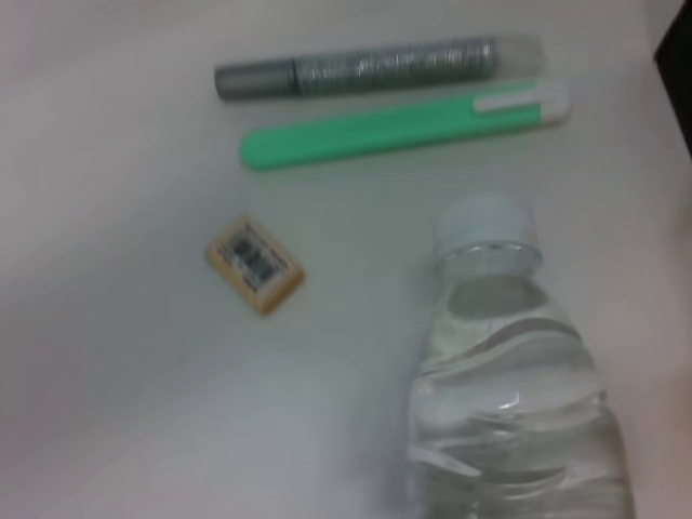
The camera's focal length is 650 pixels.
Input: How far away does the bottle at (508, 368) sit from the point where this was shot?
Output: 7.2 in, roughly.
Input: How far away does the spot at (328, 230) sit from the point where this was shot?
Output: 10.0 in, roughly.
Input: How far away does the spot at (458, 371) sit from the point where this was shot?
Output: 7.4 in, roughly.
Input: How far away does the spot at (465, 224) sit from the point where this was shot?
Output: 8.1 in, roughly.
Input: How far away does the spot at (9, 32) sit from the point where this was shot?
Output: 11.6 in, roughly.
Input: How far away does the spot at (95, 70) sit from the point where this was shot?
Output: 11.2 in, roughly.
